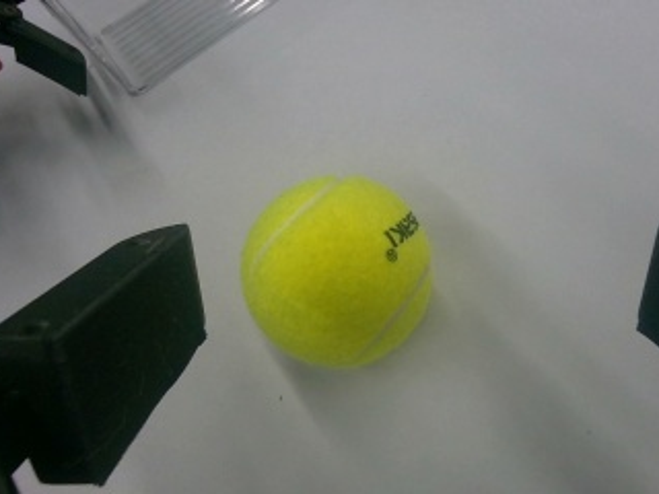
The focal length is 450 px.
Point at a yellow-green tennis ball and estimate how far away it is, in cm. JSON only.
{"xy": [336, 262], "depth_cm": 12.8}
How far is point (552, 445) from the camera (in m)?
0.147
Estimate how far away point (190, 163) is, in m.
0.251
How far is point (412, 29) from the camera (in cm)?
26.1
